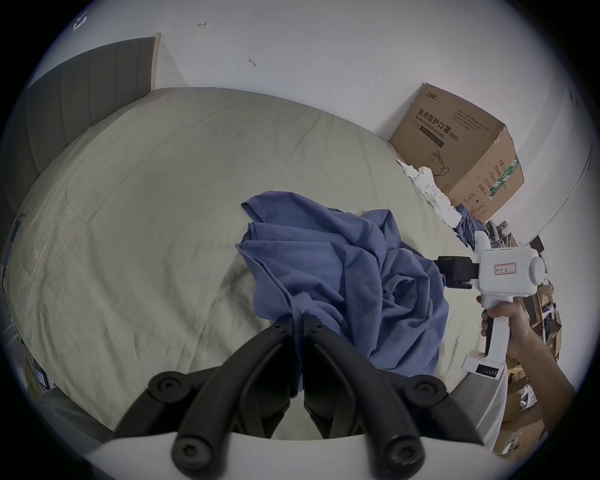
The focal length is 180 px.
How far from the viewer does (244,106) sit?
0.501 meters

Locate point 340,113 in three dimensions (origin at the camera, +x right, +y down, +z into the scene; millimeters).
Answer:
(233, -730, 833)

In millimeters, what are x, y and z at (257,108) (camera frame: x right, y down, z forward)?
(-153, -484, 520)

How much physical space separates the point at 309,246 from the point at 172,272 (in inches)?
6.47

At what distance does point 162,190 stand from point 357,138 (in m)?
0.735

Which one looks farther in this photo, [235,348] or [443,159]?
[443,159]

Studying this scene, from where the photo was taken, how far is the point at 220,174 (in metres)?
0.267

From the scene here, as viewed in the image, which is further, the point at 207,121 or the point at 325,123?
the point at 325,123

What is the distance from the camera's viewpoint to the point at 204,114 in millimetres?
390

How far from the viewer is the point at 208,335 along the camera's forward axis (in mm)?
143

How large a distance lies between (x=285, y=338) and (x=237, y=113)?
2.000 ft

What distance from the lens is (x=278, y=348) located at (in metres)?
0.073

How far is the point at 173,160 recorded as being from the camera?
0.251 meters

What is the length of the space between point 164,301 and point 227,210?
5.72 inches

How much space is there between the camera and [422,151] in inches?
27.31

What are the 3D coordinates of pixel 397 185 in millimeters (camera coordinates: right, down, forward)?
(311, -177, 498)

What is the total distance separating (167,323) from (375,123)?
1.242m

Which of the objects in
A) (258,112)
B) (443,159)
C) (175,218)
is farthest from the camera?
(443,159)

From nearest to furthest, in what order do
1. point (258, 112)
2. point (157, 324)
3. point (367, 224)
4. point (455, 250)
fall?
point (157, 324) → point (367, 224) → point (455, 250) → point (258, 112)

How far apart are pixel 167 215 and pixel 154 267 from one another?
3.03 inches

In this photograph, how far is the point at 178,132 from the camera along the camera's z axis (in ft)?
1.006

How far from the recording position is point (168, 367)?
10.8 cm

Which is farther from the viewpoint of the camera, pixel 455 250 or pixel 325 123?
pixel 325 123
